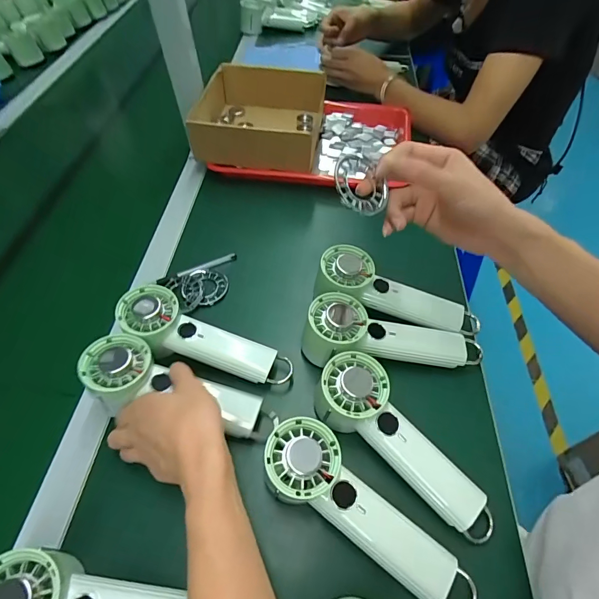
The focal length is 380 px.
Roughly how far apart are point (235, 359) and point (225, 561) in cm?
20.8

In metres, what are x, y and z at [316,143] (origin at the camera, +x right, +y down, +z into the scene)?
(0.030, -0.283, 0.688)

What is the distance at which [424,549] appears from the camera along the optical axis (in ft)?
1.01

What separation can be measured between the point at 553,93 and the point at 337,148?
426mm

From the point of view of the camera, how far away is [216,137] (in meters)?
0.57

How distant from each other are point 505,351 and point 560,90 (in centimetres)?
82.3

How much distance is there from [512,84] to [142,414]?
721mm

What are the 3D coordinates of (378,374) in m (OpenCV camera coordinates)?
(0.076, 0.072, 0.365)

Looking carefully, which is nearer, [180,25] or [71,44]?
[180,25]

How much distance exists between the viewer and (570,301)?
361 millimetres

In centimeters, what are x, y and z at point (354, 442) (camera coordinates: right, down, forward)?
(5.6, 14.7, 39.1)

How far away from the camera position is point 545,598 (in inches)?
11.02

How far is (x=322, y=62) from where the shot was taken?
79.3 cm

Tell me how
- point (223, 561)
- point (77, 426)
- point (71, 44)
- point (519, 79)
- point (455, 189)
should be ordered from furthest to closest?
1. point (71, 44)
2. point (519, 79)
3. point (77, 426)
4. point (455, 189)
5. point (223, 561)

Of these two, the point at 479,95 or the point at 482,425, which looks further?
the point at 479,95

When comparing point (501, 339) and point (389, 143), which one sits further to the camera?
point (501, 339)

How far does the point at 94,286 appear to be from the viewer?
889 millimetres

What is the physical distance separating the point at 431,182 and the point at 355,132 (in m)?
0.42

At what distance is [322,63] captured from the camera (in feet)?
2.61

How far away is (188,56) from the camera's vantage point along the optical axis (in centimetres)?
58.5

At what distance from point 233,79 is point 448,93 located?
54.7 cm

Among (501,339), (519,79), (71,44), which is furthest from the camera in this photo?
(501,339)

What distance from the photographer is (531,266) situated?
35.7 centimetres
